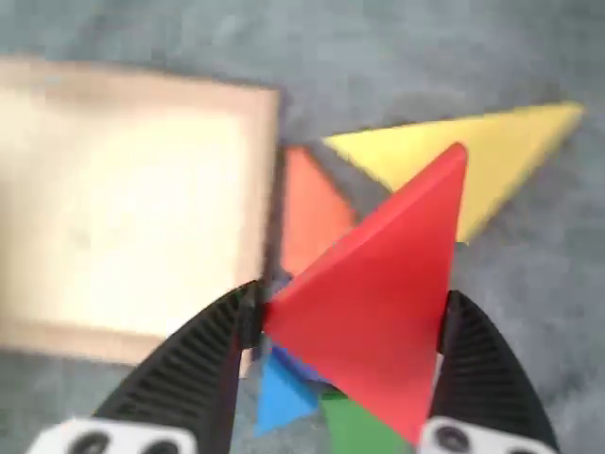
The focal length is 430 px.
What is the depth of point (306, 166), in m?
0.170
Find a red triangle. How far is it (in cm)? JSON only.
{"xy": [360, 316], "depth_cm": 11.8}
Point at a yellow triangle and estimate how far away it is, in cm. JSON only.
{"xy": [507, 144], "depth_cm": 16.8}
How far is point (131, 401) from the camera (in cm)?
8.2
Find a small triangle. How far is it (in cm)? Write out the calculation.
Position in the image: (286, 399)
Opposite edges: (260, 393), (317, 401)
Apparent size = sqrt((317 - 260)**2 + (401 - 393)**2) = 58 px
Actual size ~ 2.6 cm
Distance from the camera = focal length * actual size / apparent size = 430 * 2.6 / 58 = 19.3 cm
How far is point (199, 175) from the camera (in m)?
0.176
